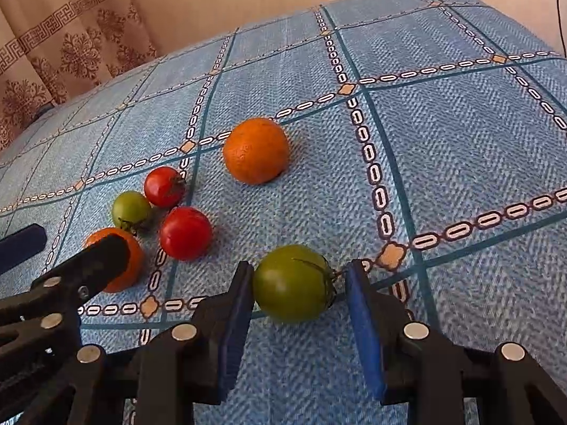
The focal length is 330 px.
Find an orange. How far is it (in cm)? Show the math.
Position in the image: (256, 151)
Opposite edges: (224, 161), (287, 140)
Apparent size = √((287 - 224)² + (161 - 140)²) = 66 px
Real size ≈ 3.7 cm
Depth = focal length × real size / apparent size = 330 × 3.7 / 66 = 18.5 cm
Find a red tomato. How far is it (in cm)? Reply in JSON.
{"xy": [186, 230], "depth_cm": 15.6}
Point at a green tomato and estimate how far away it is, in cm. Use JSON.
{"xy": [292, 280], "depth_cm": 10.7}
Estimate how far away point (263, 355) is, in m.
0.121
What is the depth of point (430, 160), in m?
0.160
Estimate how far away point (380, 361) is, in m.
0.069
